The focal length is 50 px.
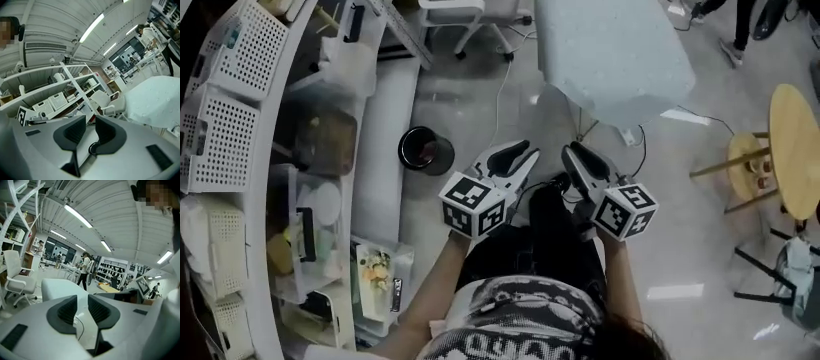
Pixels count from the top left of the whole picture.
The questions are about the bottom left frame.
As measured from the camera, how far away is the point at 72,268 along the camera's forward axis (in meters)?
1.838

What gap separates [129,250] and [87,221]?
2.964m

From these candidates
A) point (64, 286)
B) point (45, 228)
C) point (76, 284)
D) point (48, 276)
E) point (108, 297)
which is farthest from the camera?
point (45, 228)

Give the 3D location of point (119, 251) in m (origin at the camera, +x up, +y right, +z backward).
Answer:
(1.334, 2.115, -3.549)

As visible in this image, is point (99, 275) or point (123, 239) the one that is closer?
point (123, 239)

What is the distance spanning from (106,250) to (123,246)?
164.3 centimetres

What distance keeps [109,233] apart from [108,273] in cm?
278.9

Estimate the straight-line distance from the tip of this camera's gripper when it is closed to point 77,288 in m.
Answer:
0.688

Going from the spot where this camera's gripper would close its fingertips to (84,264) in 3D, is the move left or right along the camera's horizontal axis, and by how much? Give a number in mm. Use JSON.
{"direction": "left", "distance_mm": 162}

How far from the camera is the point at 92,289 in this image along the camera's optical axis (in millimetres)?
2725

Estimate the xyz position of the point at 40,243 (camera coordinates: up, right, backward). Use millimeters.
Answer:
(1439, -2613, -1908)

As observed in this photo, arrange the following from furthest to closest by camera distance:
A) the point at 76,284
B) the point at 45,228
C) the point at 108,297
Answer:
the point at 45,228 → the point at 76,284 → the point at 108,297

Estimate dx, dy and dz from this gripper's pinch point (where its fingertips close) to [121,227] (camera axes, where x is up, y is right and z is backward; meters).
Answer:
(1.675, 1.285, -1.491)

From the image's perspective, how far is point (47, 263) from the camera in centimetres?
318.8

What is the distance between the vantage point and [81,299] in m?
0.570

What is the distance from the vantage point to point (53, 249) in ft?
12.286

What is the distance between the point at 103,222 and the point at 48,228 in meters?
3.848

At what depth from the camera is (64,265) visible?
1.891m

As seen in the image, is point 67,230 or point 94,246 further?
point 94,246

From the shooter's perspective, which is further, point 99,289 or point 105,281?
point 105,281

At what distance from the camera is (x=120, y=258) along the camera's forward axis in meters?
4.227

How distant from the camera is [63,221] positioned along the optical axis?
1979mm

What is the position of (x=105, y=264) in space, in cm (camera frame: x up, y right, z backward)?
(47.4, 129.4, -434.0)

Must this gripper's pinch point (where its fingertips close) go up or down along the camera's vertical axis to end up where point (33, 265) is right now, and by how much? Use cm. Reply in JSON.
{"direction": "up", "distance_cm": 24.5}

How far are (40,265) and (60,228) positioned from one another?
2.777 metres

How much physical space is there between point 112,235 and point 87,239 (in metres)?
1.828

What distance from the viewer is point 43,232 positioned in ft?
9.092
